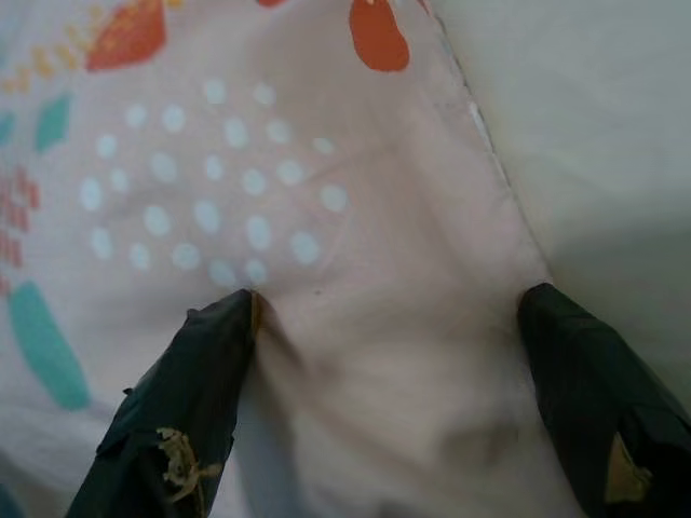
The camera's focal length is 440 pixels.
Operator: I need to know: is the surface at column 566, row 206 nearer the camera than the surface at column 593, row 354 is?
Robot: Nope
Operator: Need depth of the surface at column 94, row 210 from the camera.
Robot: 4.1 in
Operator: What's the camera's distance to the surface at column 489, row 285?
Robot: 3.8 in
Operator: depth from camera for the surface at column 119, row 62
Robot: 4.1 in
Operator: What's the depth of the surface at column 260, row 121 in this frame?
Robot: 3.7 in
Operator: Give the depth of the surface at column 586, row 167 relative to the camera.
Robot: 3.8 in
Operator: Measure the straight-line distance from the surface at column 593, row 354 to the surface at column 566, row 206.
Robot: 1.4 in
